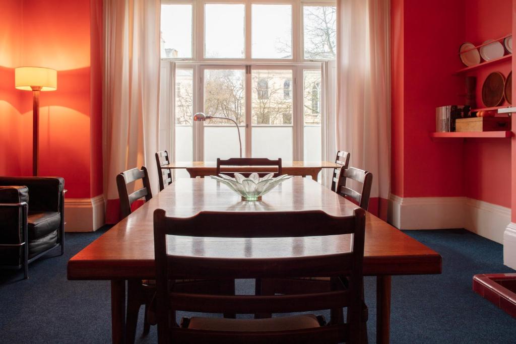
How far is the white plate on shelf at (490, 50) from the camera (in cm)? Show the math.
Opposite edges: (479, 50), (504, 50)
Real size ≈ 25.5 cm
Size in pixels = 504 - 479 = 25 px
Focal length ≈ 410 px
Depth = focal length · real size / size in pixels = 410 · 25.5 / 25 = 418.2 cm
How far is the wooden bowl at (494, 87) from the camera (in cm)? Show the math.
Opposite edges: (493, 71), (492, 107)
Real size ≈ 35.0 cm
Size in pixels = √((493 - 492)² + (107 - 71)²) = 36 px
Depth = focal length · real size / size in pixels = 410 · 35.0 / 36 = 398.6 cm
